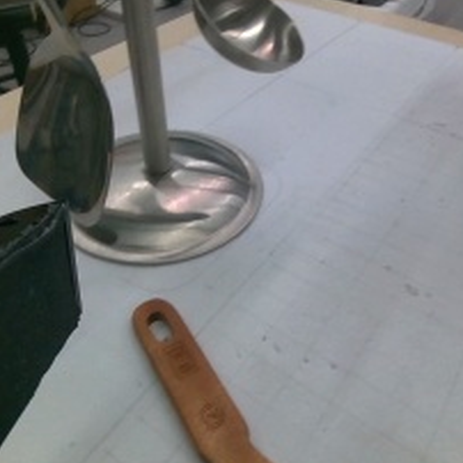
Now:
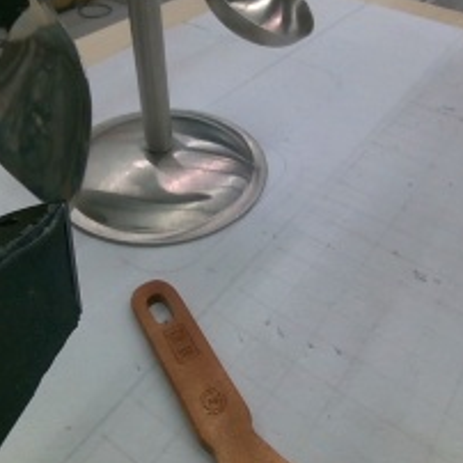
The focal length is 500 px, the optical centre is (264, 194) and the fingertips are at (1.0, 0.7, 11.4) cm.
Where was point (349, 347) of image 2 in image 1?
[343, 361]
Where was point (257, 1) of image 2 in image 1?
[249, 29]
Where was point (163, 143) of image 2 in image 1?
[162, 164]
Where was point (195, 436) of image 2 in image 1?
[195, 450]
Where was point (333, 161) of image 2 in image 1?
[327, 179]
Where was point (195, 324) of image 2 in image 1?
[194, 341]
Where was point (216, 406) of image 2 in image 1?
[215, 420]
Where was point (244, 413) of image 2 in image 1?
[241, 427]
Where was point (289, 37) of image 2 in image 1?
[281, 63]
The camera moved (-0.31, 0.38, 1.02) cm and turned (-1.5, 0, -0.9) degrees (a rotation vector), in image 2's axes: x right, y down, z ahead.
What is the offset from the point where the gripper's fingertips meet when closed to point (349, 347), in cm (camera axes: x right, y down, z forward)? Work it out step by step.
In image 1: (343, 361)
Lens distortion: small
Corrected for the turn = (343, 361) rotated by (1.5, 0, 0.9) degrees = (340, 348)
Disparity in x = 340 - 349 = -9 px, too small to triangulate
Estimated depth: about 25.4 cm
Right of the camera = (x - centre x) * depth / focal length = (349 - 264) * 25.4 / 500 = 4.3 cm
Down from the camera = (y - centre y) * depth / focal length = (347 - 194) * 25.4 / 500 = 7.8 cm
From the fingertips = (right, down, depth) - fingertips = (4.3, 7.8, 25.4) - (1.0, 0.7, 11.4) = (3.3, 7.1, 14.0) cm
Between the fingers? no
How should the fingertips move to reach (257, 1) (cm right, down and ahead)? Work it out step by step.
In image 1: (249, 29)
Lens distortion: small, but the parallax is too slight for a reliable depth
Estimated depth: about 26.2 cm
Right of the camera = (x - centre x) * depth / focal length = (257 - 264) * 26.2 / 500 = -0.4 cm
Down from the camera = (y - centre y) * depth / focal length = (1 - 194) * 26.2 / 500 = -10.1 cm
From the fingertips = (right, down, depth) - fingertips = (-0.4, -10.1, 26.2) - (1.0, 0.7, 11.4) = (-1.4, -10.8, 14.8) cm
Between the fingers? no
